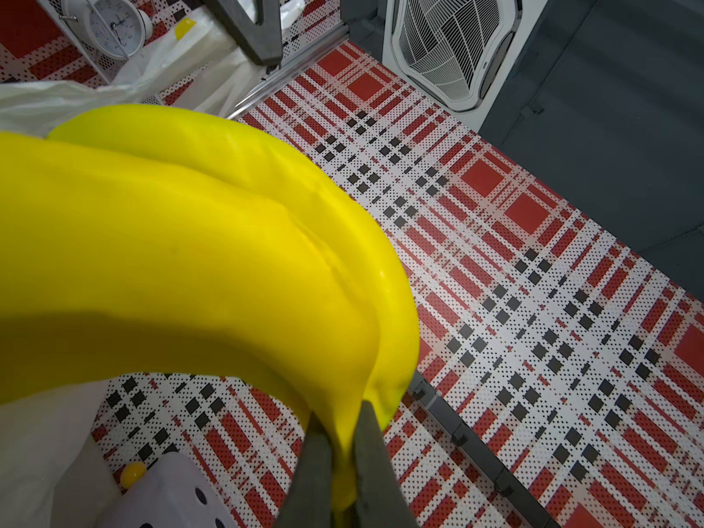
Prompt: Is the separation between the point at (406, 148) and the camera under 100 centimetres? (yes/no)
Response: yes

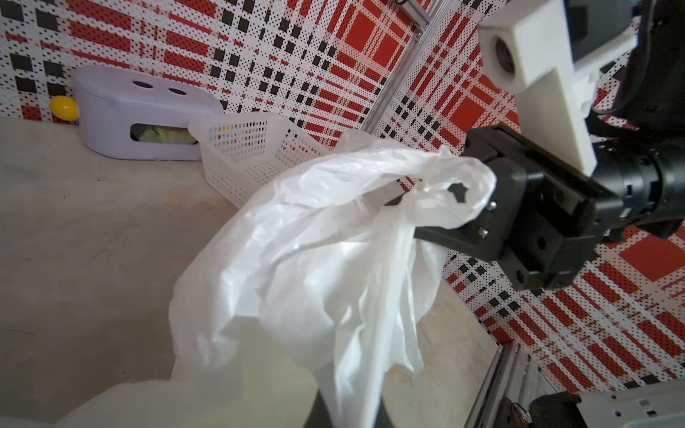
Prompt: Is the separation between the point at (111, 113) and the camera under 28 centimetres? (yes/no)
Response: no

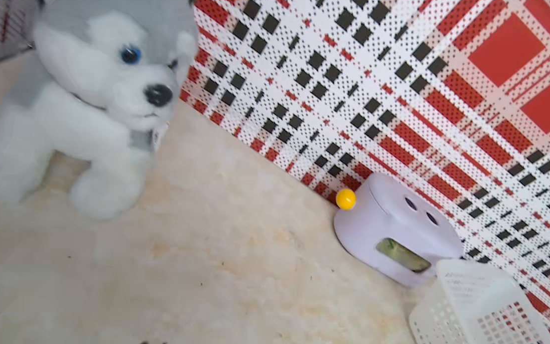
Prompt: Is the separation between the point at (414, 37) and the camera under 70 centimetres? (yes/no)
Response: yes

